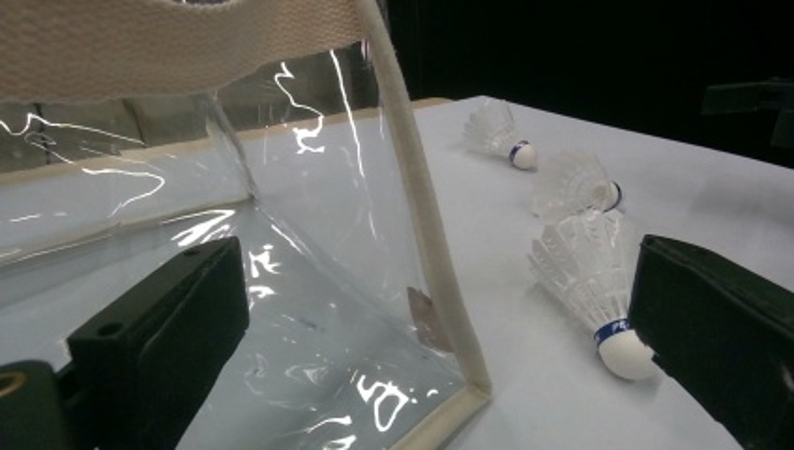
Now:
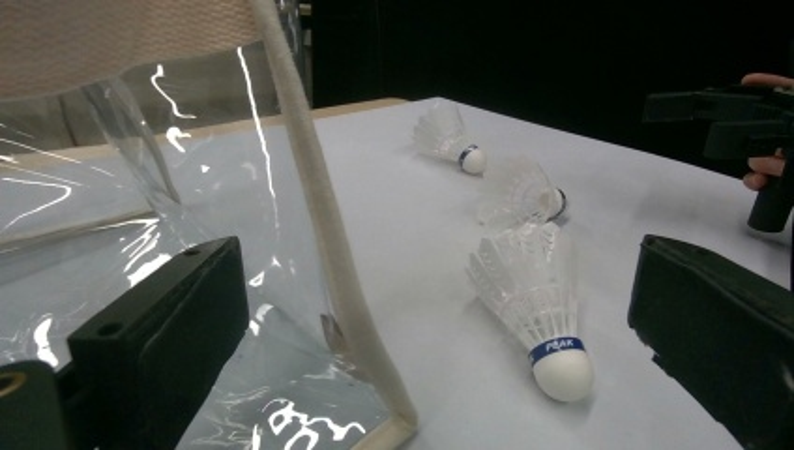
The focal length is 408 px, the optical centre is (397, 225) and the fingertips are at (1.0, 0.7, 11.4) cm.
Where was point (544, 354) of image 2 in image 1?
[611, 333]
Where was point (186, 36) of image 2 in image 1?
[300, 38]
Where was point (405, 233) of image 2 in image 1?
[463, 224]
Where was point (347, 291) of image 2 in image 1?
[439, 263]
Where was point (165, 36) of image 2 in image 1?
[284, 39]
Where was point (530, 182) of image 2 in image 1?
[585, 176]
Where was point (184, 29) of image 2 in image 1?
[299, 32]
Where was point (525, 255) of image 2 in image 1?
[589, 240]
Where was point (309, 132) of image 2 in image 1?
[410, 119]
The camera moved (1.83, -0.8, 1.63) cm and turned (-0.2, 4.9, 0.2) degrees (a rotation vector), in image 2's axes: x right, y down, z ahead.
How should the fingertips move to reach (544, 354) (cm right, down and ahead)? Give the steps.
Match in image 1: (611, 333)
Lens distortion: small
With the camera's turn undone = (611, 333) rotated by (0.2, -4.9, -0.2) degrees = (569, 327)
Parallax in y = 327 - 354 = -27 px
Pixels from centre = 327 - 225 = 102 px
Depth = (focal length × move down - pixels from centre × move ahead) / parallax = (408 × (-0.8) - 102 × 1.63) / (-27) = (-326.4 - 166.26) / (-27) = -492.66 / (-27) = 18.2 cm
Right of the camera = (x - centre x) × depth / focal length = (544 - 397) × 18.2 / 408 = 6.6 cm
Down from the camera = (y - centre y) × depth / focal length = (354 - 225) × 18.2 / 408 = 5.8 cm
From the fingertips = (right, down, depth) - fingertips = (6.6, 5.8, 18.2) - (1.0, 0.7, 11.4) = (5.6, 5.1, 6.8) cm
Between the fingers? no
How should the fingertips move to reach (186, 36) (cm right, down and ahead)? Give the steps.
Match in image 1: (300, 38)
Lens distortion: small
With the camera's turn undone = (300, 38) rotated by (0.2, -4.9, -0.2) degrees = (261, 32)
Parallax in x = 261 - 186 = 75 px
Pixels from centre = 261 - 397 = -136 px
Depth = (focal length × move right - pixels from centre × move ahead) / parallax = (408 × 1.83 - (-136) × 1.63) / 75 = (746.64 - (-221.68)) / 75 = 968.32 / 75 = 12.9 cm
Right of the camera = (x - centre x) × depth / focal length = (186 - 397) × 12.9 / 408 = -6.7 cm
Down from the camera = (y - centre y) × depth / focal length = (36 - 225) × 12.9 / 408 = -6.0 cm
From the fingertips = (right, down, depth) - fingertips = (-6.7, -6.0, 12.9) - (1.0, 0.7, 11.4) = (-7.7, -6.7, 1.5) cm
Between the fingers? no
